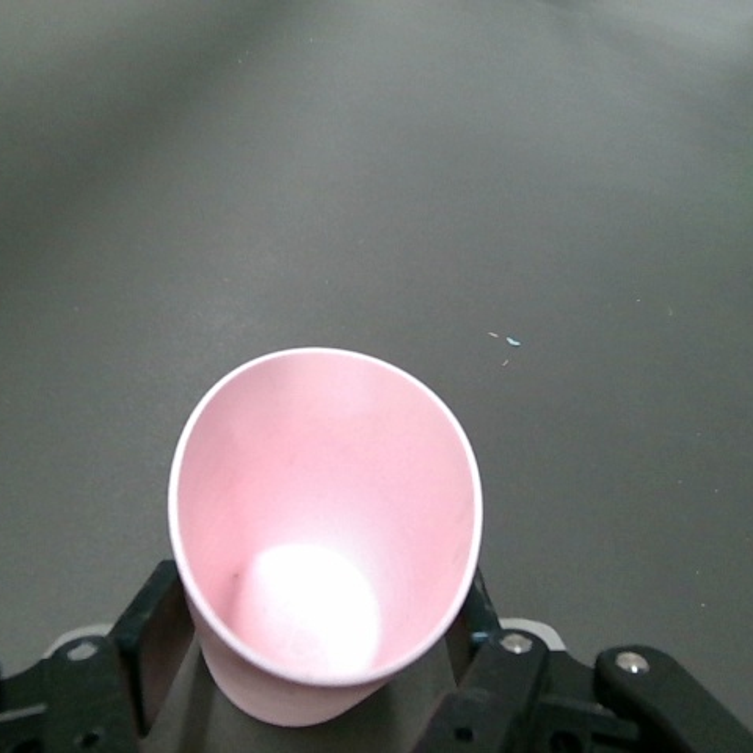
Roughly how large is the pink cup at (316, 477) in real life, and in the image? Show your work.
Real size ~ 7.7 cm
Opposite edges: (280, 351), (376, 687)
Apparent size = sqrt((376 - 280)**2 + (687 - 351)**2) = 349 px
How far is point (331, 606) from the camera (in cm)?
18.6
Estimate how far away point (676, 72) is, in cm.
78.4
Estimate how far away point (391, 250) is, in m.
0.349
